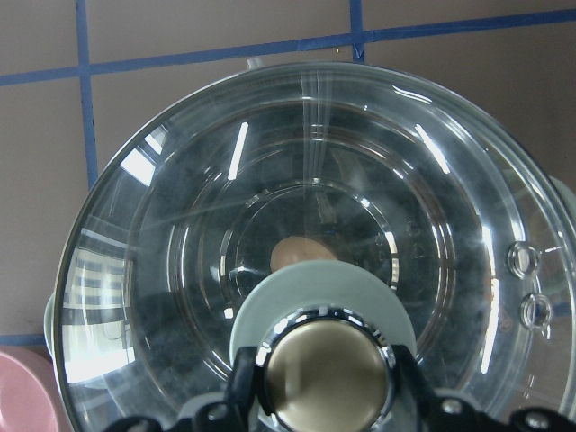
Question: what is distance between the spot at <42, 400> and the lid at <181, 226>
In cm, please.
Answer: 23.1 centimeters or so.

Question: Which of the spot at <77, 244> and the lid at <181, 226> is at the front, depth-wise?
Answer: The closer one is the spot at <77, 244>.

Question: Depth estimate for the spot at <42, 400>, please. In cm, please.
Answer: 35.8 centimeters from the camera.

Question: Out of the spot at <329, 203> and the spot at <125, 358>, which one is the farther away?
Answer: The spot at <329, 203>, I'd say.

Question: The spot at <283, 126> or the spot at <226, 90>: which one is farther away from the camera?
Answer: The farther one is the spot at <283, 126>.

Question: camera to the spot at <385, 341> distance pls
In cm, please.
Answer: The camera is 14.4 centimeters from the spot at <385, 341>.

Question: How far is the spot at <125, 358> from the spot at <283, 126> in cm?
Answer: Close to 16.0 centimeters.

